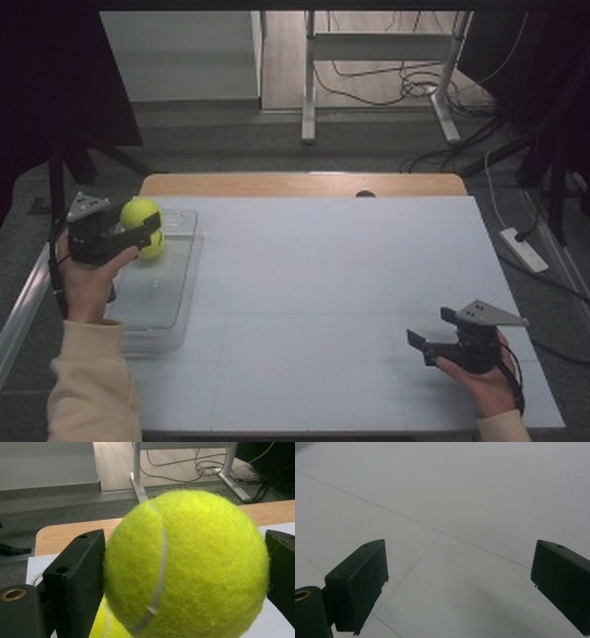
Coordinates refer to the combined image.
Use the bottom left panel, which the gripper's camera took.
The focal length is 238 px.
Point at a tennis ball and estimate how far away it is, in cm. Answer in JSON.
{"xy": [185, 571], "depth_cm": 8.1}
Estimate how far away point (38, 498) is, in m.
1.58
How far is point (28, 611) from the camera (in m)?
0.07
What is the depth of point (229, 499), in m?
1.82
